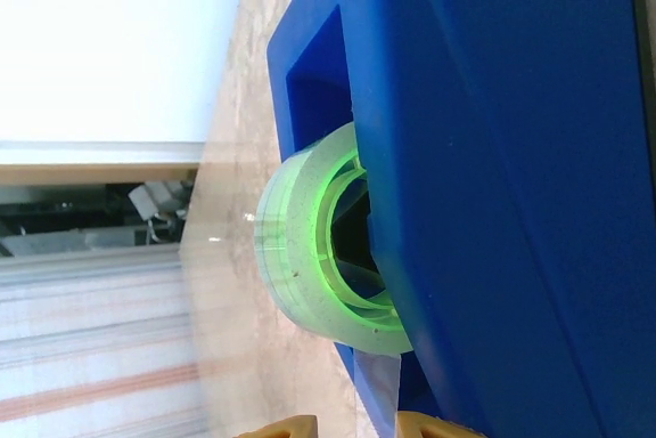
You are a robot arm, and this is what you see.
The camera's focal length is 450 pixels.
Which way — left or right — should the gripper slide to avoid the dispenser?
=> Left.
For the green roll, the stationary target, which direction must the dispenser be moved horizontally in the image?
=> Left.
Down or up — which way should the gripper shift in the frame to approach the dispenser?
=> Up.
